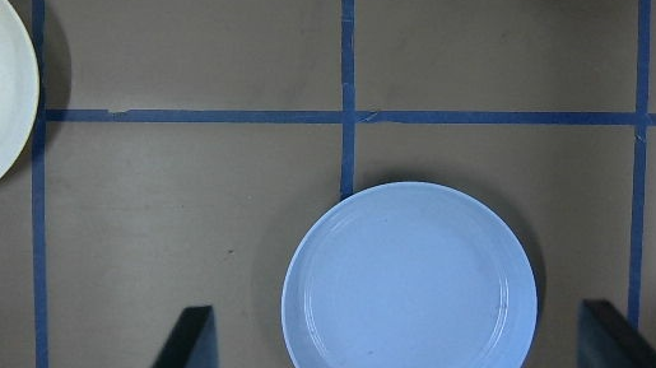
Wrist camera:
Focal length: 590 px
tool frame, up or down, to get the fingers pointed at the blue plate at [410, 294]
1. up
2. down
2

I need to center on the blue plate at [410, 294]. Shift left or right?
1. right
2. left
1

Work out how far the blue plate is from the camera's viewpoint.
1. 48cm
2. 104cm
1

